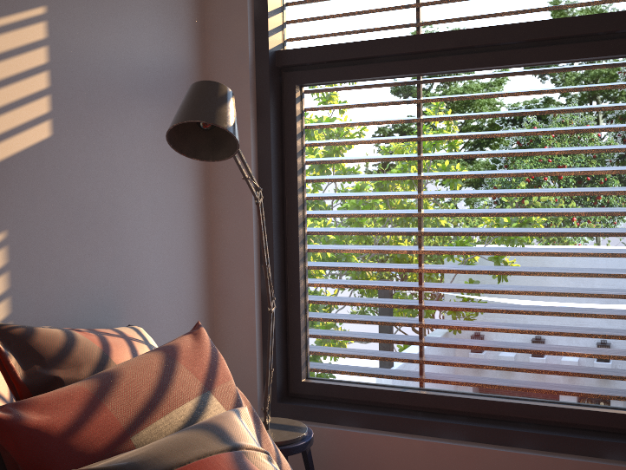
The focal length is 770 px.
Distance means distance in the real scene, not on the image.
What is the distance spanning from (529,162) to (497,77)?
32 cm

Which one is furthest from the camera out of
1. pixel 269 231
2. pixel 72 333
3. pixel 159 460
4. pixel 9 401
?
pixel 269 231

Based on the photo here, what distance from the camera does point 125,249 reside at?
2552mm

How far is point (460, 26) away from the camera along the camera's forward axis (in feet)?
9.14

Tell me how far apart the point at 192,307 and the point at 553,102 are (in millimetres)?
1498

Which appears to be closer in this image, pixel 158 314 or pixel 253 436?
pixel 253 436

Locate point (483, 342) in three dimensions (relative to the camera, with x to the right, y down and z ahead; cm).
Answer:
(62, 39, 282)

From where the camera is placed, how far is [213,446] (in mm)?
1495

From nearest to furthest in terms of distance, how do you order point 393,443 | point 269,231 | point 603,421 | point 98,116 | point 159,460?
point 159,460, point 98,116, point 603,421, point 393,443, point 269,231

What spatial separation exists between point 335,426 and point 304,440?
1.30 feet

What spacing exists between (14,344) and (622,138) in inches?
78.4

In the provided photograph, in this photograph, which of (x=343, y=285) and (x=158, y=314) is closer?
(x=158, y=314)

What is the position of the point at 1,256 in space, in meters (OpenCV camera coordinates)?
(-0.85, 0.06, 2.06)

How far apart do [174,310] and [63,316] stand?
1.94 ft

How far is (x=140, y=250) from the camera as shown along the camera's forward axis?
2.63 m

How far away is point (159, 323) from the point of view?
107 inches

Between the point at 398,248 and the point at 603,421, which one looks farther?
the point at 398,248

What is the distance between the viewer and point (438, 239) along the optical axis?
9.39 ft

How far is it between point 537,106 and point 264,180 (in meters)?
1.03

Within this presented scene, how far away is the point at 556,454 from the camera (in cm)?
260

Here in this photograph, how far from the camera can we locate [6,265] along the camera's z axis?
81.6 inches

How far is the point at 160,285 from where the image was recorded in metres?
2.74

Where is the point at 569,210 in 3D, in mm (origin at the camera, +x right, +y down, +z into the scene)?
(874, -84, 2674)
